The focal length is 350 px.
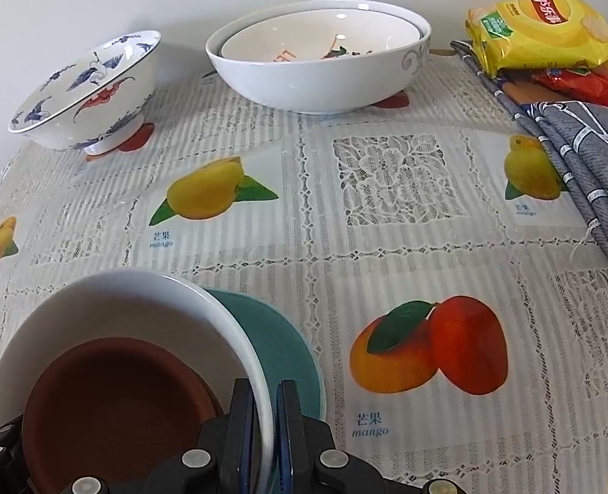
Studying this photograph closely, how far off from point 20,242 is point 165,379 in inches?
10.63

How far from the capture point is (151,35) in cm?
29.9

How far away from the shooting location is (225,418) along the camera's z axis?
8.6 cm

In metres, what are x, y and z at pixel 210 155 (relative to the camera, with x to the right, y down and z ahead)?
(-0.073, -0.075, 0.271)

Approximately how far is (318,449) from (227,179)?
0.196 meters

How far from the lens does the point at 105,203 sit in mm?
258

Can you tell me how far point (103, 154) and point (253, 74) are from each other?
7.41 inches

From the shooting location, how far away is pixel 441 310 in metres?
0.172

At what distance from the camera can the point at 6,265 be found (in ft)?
0.786

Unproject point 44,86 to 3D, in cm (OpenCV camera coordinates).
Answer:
(-29.0, -20.4, 29.9)

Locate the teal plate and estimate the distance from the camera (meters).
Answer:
(287, 357), 0.124 meters

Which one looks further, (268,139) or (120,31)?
(120,31)

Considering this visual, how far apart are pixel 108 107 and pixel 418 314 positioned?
28.3 centimetres

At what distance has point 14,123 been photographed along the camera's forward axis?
0.254 m

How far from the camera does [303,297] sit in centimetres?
18.6

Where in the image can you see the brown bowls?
(121, 409)

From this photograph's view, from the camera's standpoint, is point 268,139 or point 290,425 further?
point 268,139

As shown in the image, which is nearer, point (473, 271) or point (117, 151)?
point (473, 271)

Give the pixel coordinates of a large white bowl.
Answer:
(316, 54)

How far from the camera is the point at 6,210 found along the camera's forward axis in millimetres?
295
